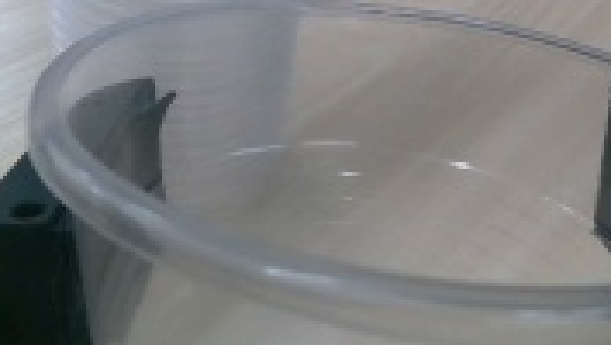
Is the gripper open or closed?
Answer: It is open, with its dark parts far apart at the left and right edges.
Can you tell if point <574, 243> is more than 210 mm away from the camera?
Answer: Nope
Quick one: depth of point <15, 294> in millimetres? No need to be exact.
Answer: Maybe 75 mm.
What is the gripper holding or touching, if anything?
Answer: It appears to be around a clear, round-rimmed container, though whether it is touching it isn't certain.
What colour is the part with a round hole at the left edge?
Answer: It is black.
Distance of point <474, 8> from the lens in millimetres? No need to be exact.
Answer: Close to 335 mm.
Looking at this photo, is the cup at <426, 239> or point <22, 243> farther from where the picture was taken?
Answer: The cup at <426, 239> sits farther back.
